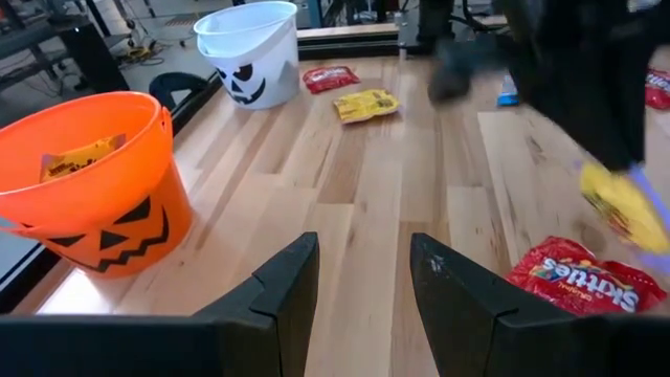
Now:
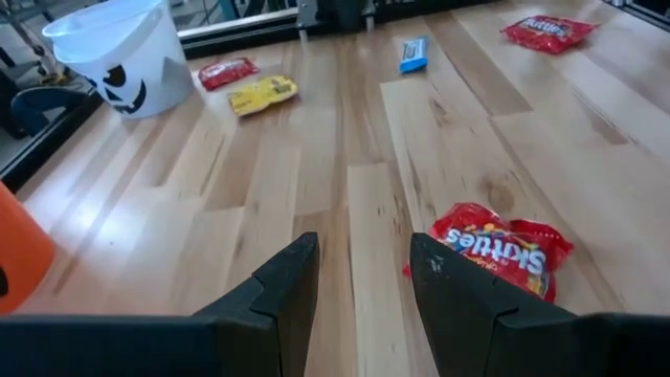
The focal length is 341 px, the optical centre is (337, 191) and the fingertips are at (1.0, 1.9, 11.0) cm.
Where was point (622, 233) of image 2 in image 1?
out of view
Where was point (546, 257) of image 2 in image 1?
[639, 298]
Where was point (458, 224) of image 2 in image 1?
[553, 255]
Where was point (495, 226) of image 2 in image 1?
[591, 263]
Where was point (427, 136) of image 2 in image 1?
[524, 170]
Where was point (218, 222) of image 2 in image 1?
[331, 214]
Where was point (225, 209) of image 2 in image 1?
[336, 204]
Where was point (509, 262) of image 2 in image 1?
[603, 296]
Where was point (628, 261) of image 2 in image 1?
out of view
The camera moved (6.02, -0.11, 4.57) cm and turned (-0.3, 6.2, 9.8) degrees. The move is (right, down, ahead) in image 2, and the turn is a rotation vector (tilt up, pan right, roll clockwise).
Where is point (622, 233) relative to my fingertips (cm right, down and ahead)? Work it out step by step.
In image 1: out of view, so can't triangulate
Depth ≈ 20.7 cm
Right of the camera ≈ 17.6 cm
Down from the camera ≈ 2.6 cm
From the fingertips = (right, down, depth) - fingertips = (17.6, 2.6, 20.7) - (1.0, 1.9, 11.0) = (16.6, 0.7, 9.7) cm
Would closing now pinch that exact spot? no
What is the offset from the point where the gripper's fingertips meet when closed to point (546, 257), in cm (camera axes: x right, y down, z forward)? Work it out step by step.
In image 1: (639, 298)
Lens distortion: small
Corrected for the turn = (639, 298) rotated by (0.3, -6.2, -9.8) degrees = (590, 242)
Shift in x = 590 - 546 = 44 px
Pixels from centre = 590 - 337 = 253 px
Depth = (focal length × move right - pixels from centre × move ahead) / shift = (341 × 6.02 - 253 × 4.57) / 44 = (2052.82 - 1156.21) / 44 = 896.61 / 44 = 20.4 cm
Right of the camera ≈ 12.7 cm
Down from the camera ≈ 3.9 cm
From the fingertips = (right, down, depth) - fingertips = (12.7, 3.9, 20.4) - (1.0, 1.9, 11.0) = (11.7, 2.0, 9.4) cm
Would closing now pinch that exact spot? no
